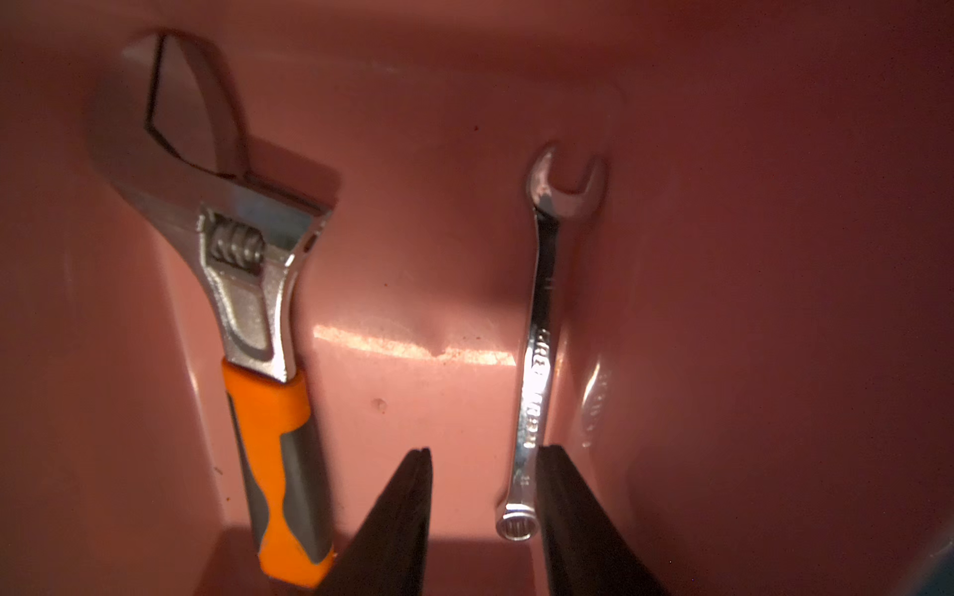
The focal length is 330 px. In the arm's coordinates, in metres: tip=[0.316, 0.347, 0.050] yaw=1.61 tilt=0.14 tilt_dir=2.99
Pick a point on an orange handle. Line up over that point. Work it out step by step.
Orange handle: at (267, 429)
Spot straight below the gripper: (485, 408)
Gap right in the image ≈ -0.071 m
Gap up in the image ≈ 0.006 m, after correcting for the viewing angle (in raw pixels, the point is below the landing spot)
Image right, in the arm's axes = (cos(yaw), sin(yaw)) = (cos(1.61), sin(1.61)) = (-0.039, 0.999)
Image up, in the arm's axes = (-sin(yaw), cos(yaw)) = (-0.999, -0.039)
Move = gap right × image right + gap up × image up = -0.071 × (-0.039, 0.999) + 0.006 × (-0.999, -0.039) = (-0.003, -0.071) m
New position = tip + move = (0.316, 0.347) + (-0.003, -0.071) = (0.313, 0.276) m
Length of the move = √((-0.003)² + (-0.071)²) = 0.071 m
Lined up already (within 0.02 m)? 0.071 ≥ 0.02, so no
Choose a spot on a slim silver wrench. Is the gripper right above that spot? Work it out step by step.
Slim silver wrench: at (536, 350)
Spot straight below the gripper: (485, 408)
Gap right in the image ≈ 0.017 m
Gap up in the image ≈ 0.024 m
Image right, in the arm's axes = (cos(yaw), sin(yaw)) = (cos(1.61), sin(1.61)) = (-0.039, 0.999)
Image up, in the arm's axes = (-sin(yaw), cos(yaw)) = (-0.999, -0.039)
Move = gap right × image right + gap up × image up = 0.017 × (-0.039, 0.999) + 0.024 × (-0.999, -0.039) = (-0.025, 0.016) m
New position = tip + move = (0.316, 0.347) + (-0.025, 0.016) = (0.291, 0.363) m
Length of the move = √((-0.025)² + 0.016²) = 0.030 m
Lined up (within 0.02 m)? 0.030 ≥ 0.02, so no
